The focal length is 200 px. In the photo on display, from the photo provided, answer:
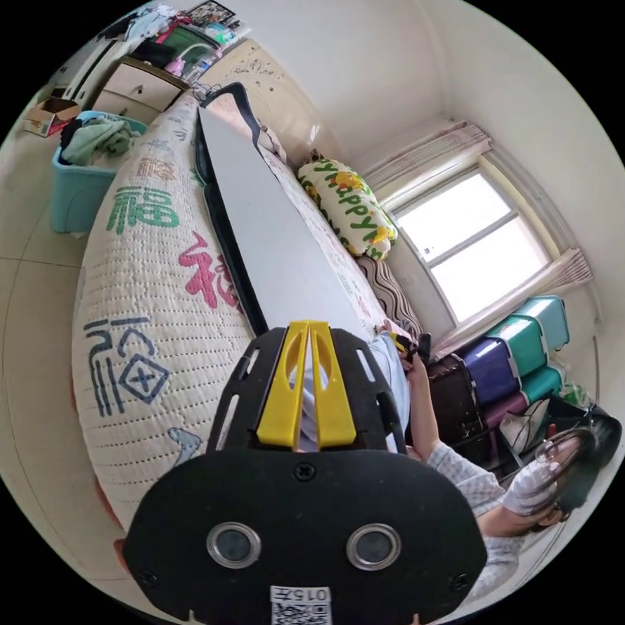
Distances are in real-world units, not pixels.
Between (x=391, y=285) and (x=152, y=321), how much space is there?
180.9 cm

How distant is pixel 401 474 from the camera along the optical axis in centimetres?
4.2

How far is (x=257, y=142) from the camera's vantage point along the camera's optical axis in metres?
1.14

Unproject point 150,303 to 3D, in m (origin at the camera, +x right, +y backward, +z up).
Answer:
(-0.145, -0.140, 0.009)

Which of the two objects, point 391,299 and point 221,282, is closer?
point 221,282

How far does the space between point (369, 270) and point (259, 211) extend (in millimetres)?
1472

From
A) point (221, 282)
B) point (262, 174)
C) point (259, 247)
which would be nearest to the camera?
point (221, 282)

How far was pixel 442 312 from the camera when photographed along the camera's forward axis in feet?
5.83

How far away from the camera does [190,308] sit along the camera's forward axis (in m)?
0.17

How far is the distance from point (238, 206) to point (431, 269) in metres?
2.27

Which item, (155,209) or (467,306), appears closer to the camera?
(155,209)

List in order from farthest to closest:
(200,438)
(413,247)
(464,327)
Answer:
(413,247) → (464,327) → (200,438)

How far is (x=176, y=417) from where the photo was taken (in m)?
0.11

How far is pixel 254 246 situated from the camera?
0.31 metres

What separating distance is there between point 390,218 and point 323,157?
1.02 meters

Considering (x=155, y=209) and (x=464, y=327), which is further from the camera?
(x=464, y=327)

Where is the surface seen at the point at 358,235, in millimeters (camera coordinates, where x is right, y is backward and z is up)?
(390, -1554, 648)

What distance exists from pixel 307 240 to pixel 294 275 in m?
0.28

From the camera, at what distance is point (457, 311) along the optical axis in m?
1.85

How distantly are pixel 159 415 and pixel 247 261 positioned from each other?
0.22 m

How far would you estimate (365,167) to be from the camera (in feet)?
6.79

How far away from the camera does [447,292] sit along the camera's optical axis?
1917mm

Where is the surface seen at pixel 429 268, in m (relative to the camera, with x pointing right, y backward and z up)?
(1.273, -1.904, 0.479)
